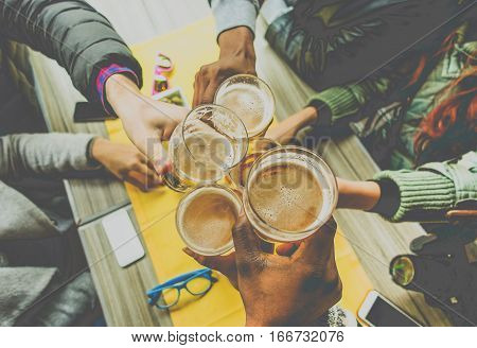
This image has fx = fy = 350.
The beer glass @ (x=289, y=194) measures 3.4 inches across.
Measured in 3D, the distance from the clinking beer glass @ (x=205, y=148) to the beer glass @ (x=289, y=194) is 3.8 inches.
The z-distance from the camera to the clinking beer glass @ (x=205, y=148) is 13.9 inches.
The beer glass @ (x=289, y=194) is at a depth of 13.0 inches.
